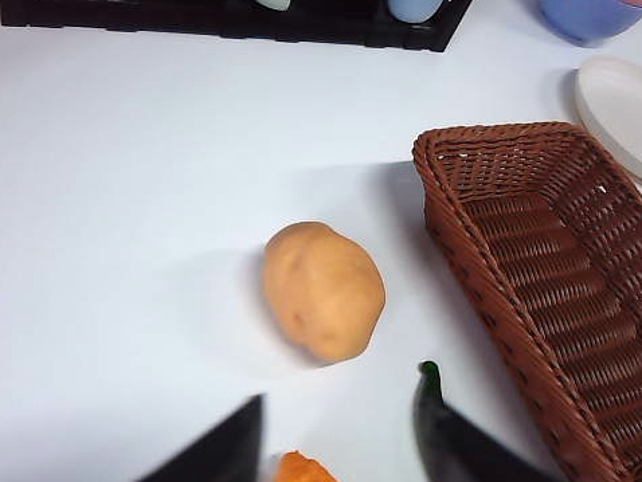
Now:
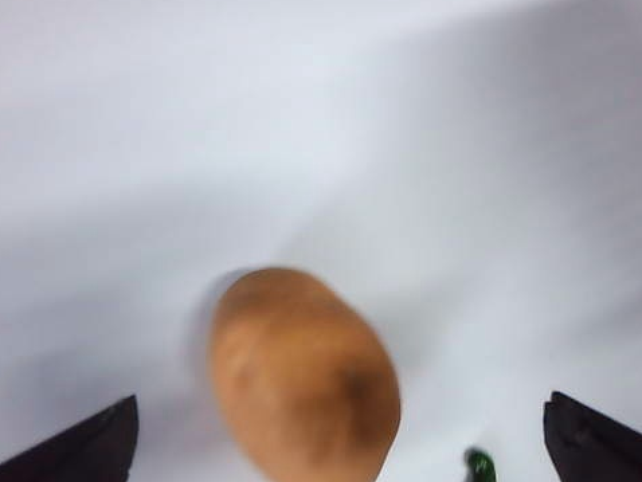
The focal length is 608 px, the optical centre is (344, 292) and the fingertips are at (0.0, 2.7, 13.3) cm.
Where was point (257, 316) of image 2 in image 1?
[301, 232]
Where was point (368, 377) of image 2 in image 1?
[369, 267]
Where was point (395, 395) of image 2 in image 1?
[383, 284]
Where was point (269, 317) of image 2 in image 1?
[310, 232]
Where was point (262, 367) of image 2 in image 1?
[309, 254]
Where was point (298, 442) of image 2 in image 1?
[332, 294]
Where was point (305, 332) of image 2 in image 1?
[333, 239]
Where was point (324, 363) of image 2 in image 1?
[345, 256]
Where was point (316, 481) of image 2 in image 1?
[340, 320]
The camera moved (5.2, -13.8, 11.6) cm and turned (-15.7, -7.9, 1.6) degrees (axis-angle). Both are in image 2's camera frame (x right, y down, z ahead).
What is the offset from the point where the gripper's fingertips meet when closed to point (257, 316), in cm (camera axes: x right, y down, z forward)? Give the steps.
In image 1: (301, 232)
Lens distortion: small
With the camera's turn undone = (301, 232) rotated by (15.7, 7.9, -1.6) degrees = (381, 54)
Disparity in y = 54 - 316 = -262 px
Pixels from centre = 54 - 292 = -238 px
Depth = (focal length * move down - pixels from centre * move ahead) / disparity = (608 * (-13.8) - (-238) * 11.6) / (-262) = (-8390.4 - (-2760.8)) / (-262) = -5629.6 / (-262) = 21.5 cm
Right of the camera = (x - centre x) * depth / focal length = (257 - 344) * 21.5 / 608 = -3.1 cm
Down from the camera = (y - centre y) * depth / focal length = (316 - 292) * 21.5 / 608 = 0.8 cm
From the fingertips = (right, down, depth) - fingertips = (-3.1, 0.8, 21.5) - (0.0, 2.7, 13.3) = (-3.1, -1.9, 8.2) cm
Between the fingers? no
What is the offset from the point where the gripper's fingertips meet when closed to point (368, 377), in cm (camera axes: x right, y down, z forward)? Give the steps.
In image 1: (369, 267)
Lens distortion: small
With the camera's turn undone = (369, 267) rotated by (15.7, 7.9, -1.6) degrees = (455, 90)
Disparity in y = 90 - 377 = -287 px
Pixels from centre = 90 - 292 = -202 px
Depth = (focal length * move down - pixels from centre * move ahead) / disparity = (608 * (-13.8) - (-202) * 11.6) / (-287) = (-8390.4 - (-2343.2)) / (-287) = -6047.2 / (-287) = 21.1 cm
Right of the camera = (x - centre x) * depth / focal length = (368 - 344) * 21.1 / 608 = 0.8 cm
Down from the camera = (y - centre y) * depth / focal length = (377 - 292) * 21.1 / 608 = 2.9 cm
From the fingertips = (right, down, depth) - fingertips = (0.8, 2.9, 21.1) - (0.0, 2.7, 13.3) = (0.8, 0.2, 7.8) cm
Between the fingers? no
